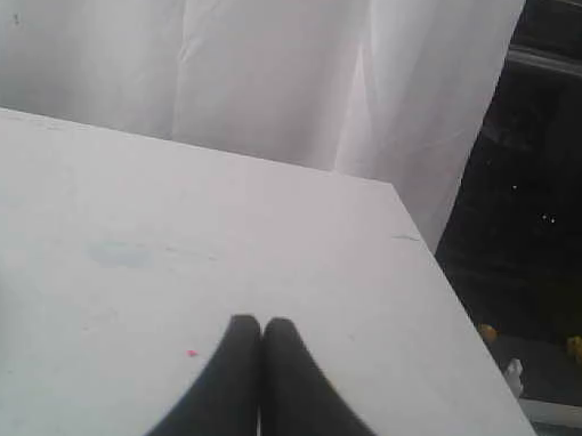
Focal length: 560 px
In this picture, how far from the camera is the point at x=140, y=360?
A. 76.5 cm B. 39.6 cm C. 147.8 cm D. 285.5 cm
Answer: B
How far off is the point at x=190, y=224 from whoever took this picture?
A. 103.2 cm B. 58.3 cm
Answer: B
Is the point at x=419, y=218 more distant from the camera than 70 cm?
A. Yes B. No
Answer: A
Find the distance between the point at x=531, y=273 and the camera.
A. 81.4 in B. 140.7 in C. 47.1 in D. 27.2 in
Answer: A
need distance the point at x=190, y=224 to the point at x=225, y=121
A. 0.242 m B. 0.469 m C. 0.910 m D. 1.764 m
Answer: A
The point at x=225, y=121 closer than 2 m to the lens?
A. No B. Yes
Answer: B
